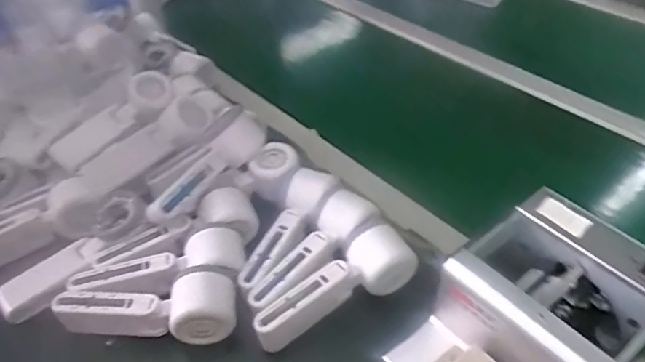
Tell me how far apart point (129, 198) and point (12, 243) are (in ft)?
0.416

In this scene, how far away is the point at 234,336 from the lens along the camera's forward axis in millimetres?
495

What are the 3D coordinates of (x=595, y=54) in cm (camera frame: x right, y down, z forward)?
(57.5, -26.7, 112.2)

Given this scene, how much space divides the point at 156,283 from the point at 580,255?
0.364m

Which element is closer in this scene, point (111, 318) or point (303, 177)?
point (111, 318)

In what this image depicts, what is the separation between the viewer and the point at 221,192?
56.0 centimetres

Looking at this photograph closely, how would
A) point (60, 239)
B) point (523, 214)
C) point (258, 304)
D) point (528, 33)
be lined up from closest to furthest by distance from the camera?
point (523, 214) → point (258, 304) → point (60, 239) → point (528, 33)

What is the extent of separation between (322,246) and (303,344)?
9.4 centimetres

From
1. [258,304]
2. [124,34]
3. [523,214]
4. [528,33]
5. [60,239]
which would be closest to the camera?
[523,214]

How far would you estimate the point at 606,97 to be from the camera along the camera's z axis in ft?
3.938

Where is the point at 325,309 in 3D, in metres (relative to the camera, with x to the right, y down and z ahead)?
(0.003, 0.120, 0.496)

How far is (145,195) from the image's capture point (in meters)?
0.574

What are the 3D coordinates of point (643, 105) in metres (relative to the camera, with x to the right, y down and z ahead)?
(0.718, -0.170, 1.193)

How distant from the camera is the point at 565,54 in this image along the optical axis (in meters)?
1.143

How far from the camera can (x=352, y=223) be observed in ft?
1.747

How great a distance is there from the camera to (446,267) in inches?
14.78

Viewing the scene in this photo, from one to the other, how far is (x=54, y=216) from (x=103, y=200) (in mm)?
52

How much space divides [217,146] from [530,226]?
32.8 cm

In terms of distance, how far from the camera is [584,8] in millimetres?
1059

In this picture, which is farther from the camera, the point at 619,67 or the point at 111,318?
the point at 619,67

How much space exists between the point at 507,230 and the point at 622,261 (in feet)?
0.258

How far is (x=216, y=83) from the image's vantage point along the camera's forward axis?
75.5 cm

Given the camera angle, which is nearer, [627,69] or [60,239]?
[60,239]
